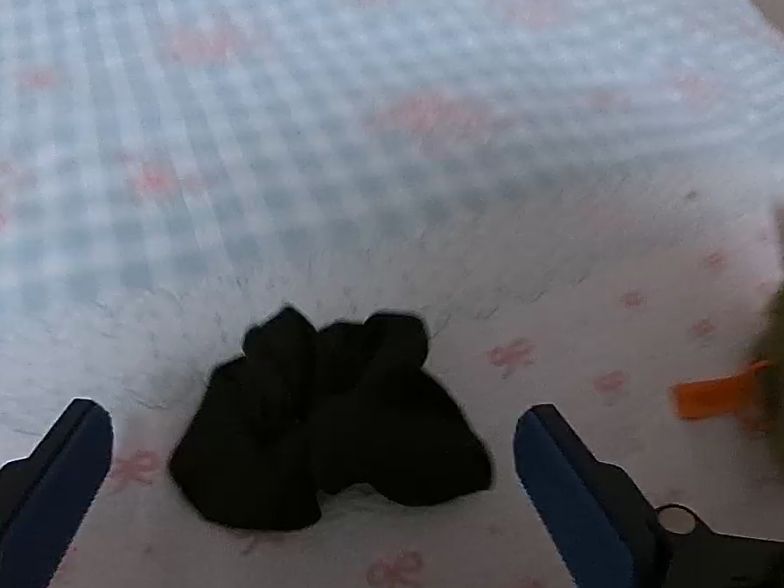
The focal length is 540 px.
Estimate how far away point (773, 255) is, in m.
0.21
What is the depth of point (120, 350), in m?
0.15
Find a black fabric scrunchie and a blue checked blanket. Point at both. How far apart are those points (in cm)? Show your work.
Black fabric scrunchie: at (329, 420), depth ≈ 12.9 cm
Blue checked blanket: at (185, 74), depth ≈ 23.8 cm
Offset in the image plane ≈ 14.3 cm
Depth offset = 23.8 - 12.9 = 10.9 cm
Straight-line distance = √(offset in the image plane² + depth offset²) = √(14.3² + 10.9²) = 18.0 cm
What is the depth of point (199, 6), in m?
0.27
